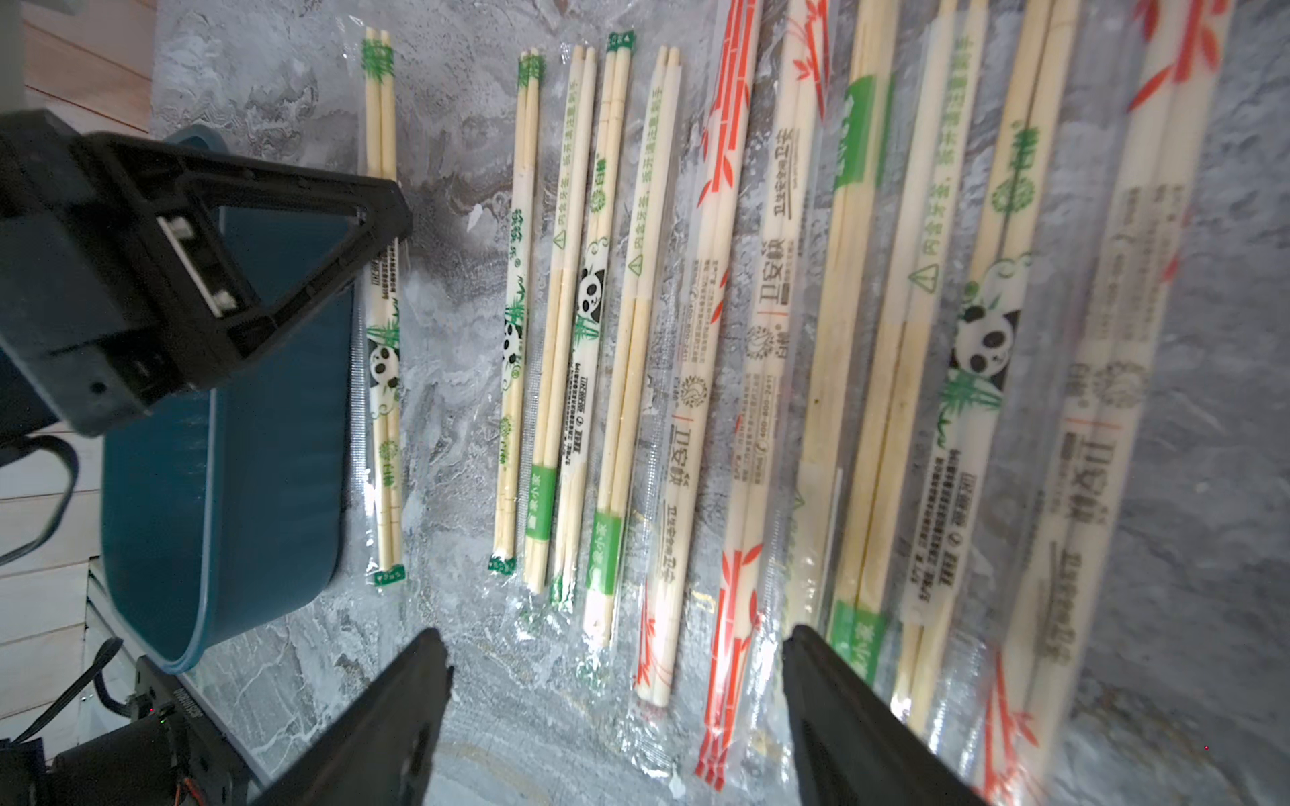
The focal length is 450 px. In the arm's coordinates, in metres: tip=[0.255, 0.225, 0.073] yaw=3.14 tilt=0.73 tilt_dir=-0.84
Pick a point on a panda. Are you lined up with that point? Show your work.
Panda: at (983, 340)
Going straight down, the gripper lands at: (716, 576)
Gap right in the image ≈ 0.070 m
Gap up in the image ≈ 0.065 m
Image right, in the arm's axes = (cos(yaw), sin(yaw)) = (cos(3.14), sin(3.14)) = (-1.000, 0.002)
Image up, in the arm's axes = (-sin(yaw), cos(yaw)) = (-0.002, -1.000)
Move = gap right · image right + gap up · image up = 0.070 · (-1.000, 0.002) + 0.065 · (-0.002, -1.000) = (-0.070, -0.065) m
Target = tip + move = (0.255, 0.225) + (-0.070, -0.065) = (0.185, 0.160) m
Length of the move = √((-0.070)² + (-0.065)²) = 0.096 m
Lined up (within 0.02 m)? 0.096 ≥ 0.02, so no
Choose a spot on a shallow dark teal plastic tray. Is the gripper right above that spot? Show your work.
Shallow dark teal plastic tray: at (226, 474)
Going straight down, the gripper lands at: (716, 576)
Gap right in the image ≈ -0.192 m
Gap up in the image ≈ 0.025 m
Image right, in the arm's axes = (cos(yaw), sin(yaw)) = (cos(3.14), sin(3.14)) = (-1.000, 0.002)
Image up, in the arm's axes = (-sin(yaw), cos(yaw)) = (-0.002, -1.000)
Move = gap right · image right + gap up · image up = -0.192 · (-1.000, 0.002) + 0.025 · (-0.002, -1.000) = (0.192, -0.025) m
Target = tip + move = (0.255, 0.225) + (0.192, -0.025) = (0.447, 0.200) m
Length of the move = √(0.192² + (-0.025)²) = 0.194 m
Lined up (within 0.02 m)? 0.194 ≥ 0.02, so no
